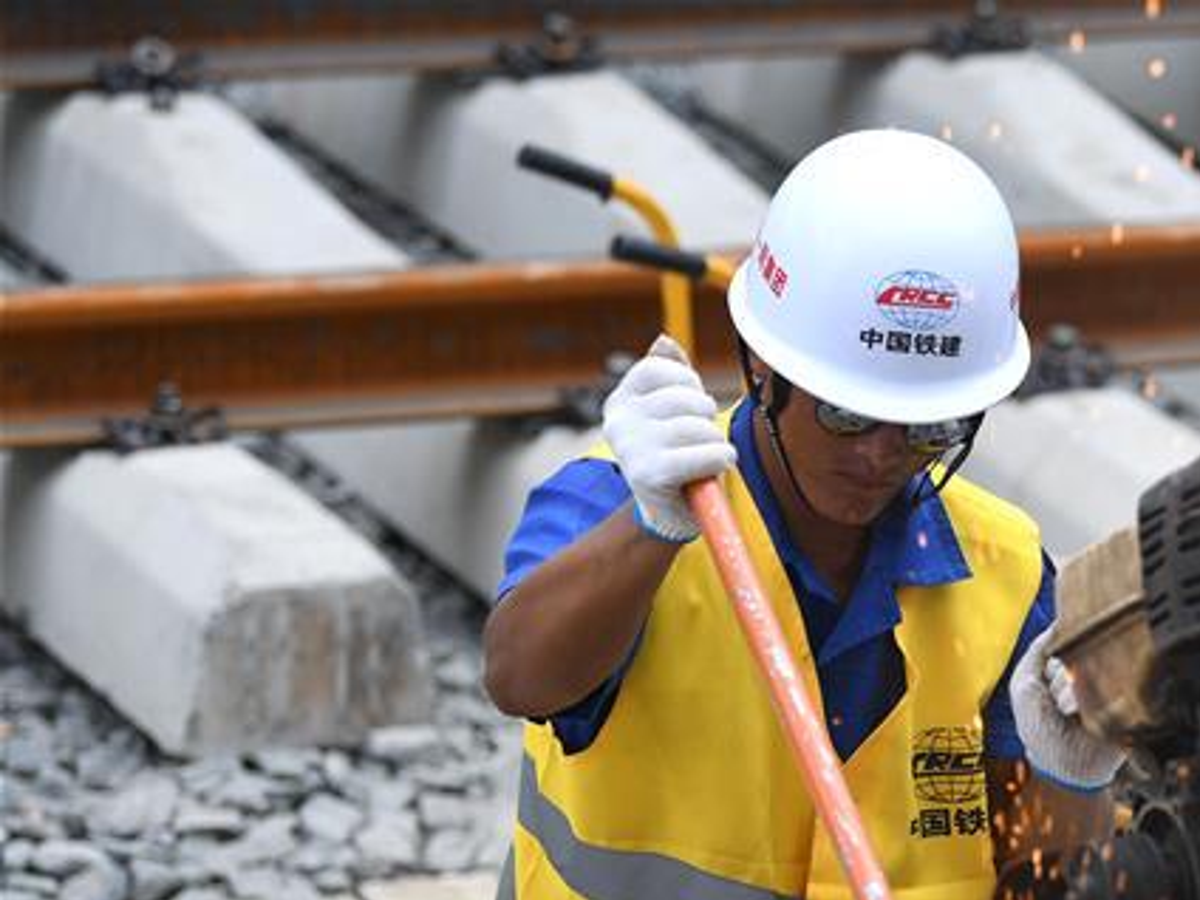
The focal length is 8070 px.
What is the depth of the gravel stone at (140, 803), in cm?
1357.0
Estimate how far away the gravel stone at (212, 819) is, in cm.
1349.2
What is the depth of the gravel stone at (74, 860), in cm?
1319.5
